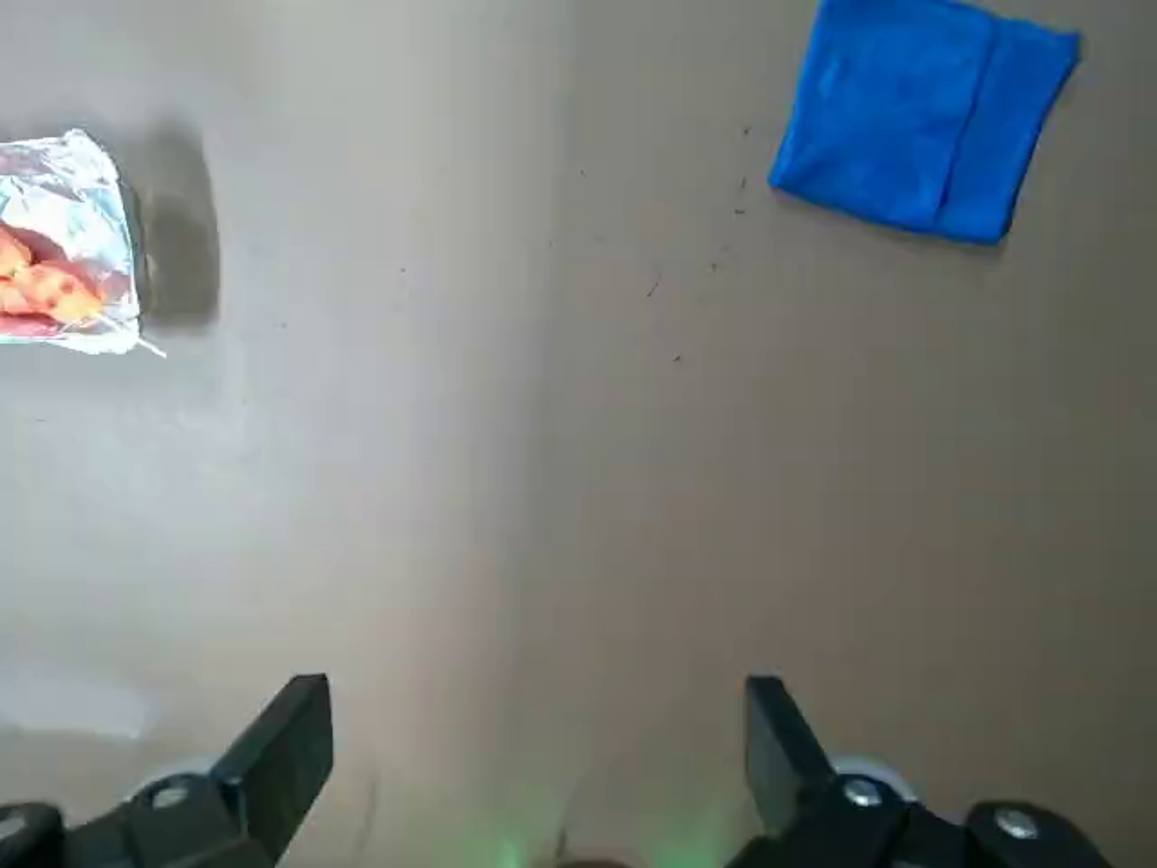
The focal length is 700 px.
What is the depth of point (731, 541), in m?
0.580
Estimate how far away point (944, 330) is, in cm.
52.7
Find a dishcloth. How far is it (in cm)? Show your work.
Location: (926, 118)
Endpoints: (801, 77), (1037, 146)
Span in the image = √((1037 − 801)² + (146 − 77)²) = 246 px
Real span ≈ 17.4 cm
Distance from the camera = focal length × real span ÷ span in the image = 700 × 17.4 ÷ 246 = 49.5 cm
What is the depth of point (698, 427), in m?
0.556
